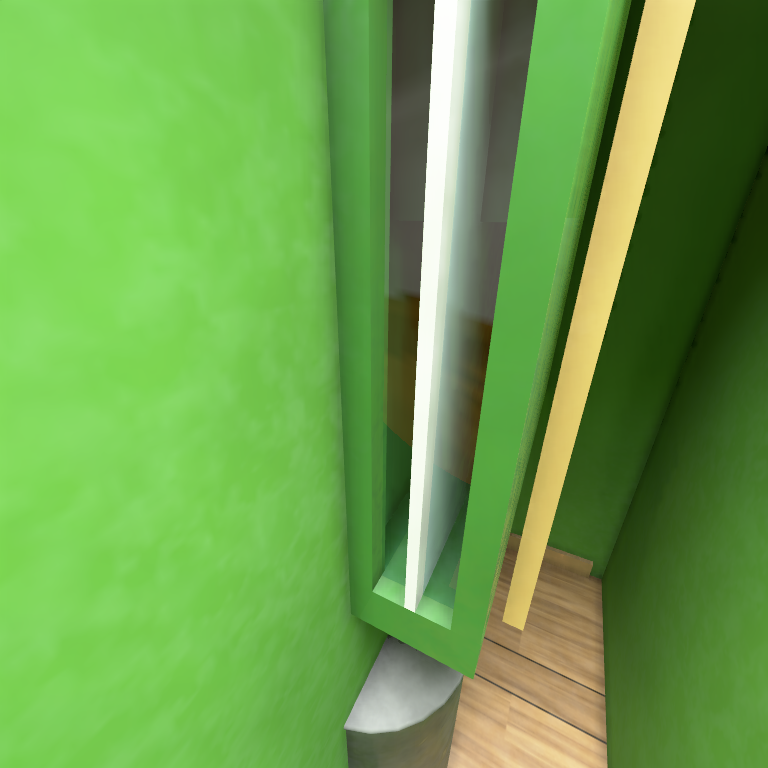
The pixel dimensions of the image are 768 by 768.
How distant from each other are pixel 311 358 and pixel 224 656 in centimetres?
28.4

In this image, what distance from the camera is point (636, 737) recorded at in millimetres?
886

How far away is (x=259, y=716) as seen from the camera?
404 millimetres

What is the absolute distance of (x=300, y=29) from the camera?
266 millimetres

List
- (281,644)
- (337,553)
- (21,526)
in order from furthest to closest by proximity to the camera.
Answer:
(337,553), (281,644), (21,526)

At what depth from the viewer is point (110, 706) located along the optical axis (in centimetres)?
23.9

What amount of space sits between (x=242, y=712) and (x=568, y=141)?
58.2 centimetres

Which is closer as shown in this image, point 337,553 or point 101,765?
point 101,765

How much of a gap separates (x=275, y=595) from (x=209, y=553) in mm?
132

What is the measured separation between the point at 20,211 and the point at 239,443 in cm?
18.9

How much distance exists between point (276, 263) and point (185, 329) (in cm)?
9.4

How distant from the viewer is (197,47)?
205mm

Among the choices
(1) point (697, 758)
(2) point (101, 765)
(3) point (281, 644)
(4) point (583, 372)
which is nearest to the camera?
(2) point (101, 765)

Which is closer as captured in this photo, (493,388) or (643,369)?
(493,388)

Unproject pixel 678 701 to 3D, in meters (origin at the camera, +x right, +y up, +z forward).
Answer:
(0.594, -0.640, 0.734)

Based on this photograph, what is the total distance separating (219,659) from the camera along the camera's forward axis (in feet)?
1.068

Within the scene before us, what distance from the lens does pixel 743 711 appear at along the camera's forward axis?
54.8 cm

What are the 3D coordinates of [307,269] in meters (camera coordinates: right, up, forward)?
(-0.068, 0.103, 0.326)

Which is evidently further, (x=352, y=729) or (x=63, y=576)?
(x=352, y=729)

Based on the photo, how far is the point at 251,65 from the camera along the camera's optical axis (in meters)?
0.237

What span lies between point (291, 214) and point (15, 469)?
238mm

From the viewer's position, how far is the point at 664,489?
1.067 m

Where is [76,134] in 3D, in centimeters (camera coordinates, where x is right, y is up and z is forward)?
(-14.0, 11.4, 16.6)
